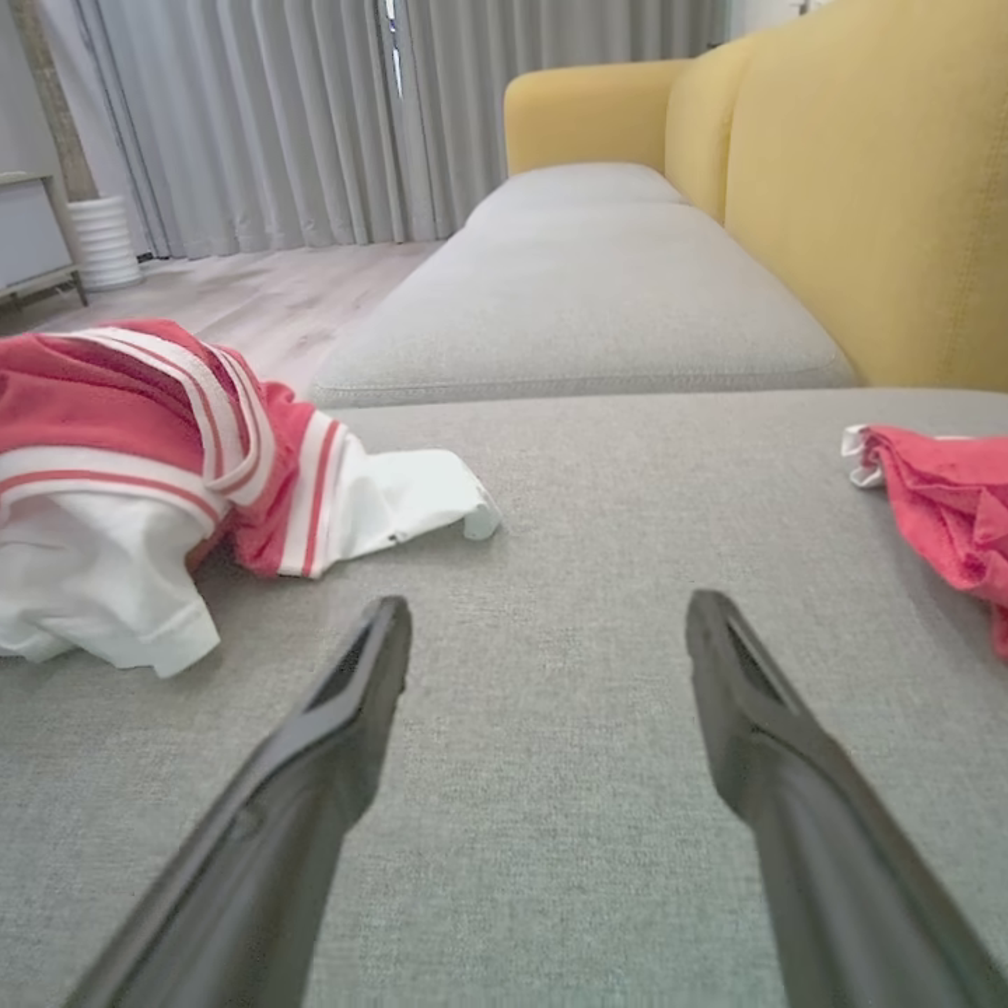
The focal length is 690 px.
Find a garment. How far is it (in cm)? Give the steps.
Position in the image: (98, 452)
Edges: (70, 333), (80, 647)
Apparent size = sqrt((80 - 70)^2 + (647 - 333)^2) = 314 px
Physical size: about 11.5 cm
Distance from the camera = focal length * physical size / apparent size = 690 * 11.5 / 314 = 25.3 cm
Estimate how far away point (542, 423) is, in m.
0.435
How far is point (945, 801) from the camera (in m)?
0.199
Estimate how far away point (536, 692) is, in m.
0.238
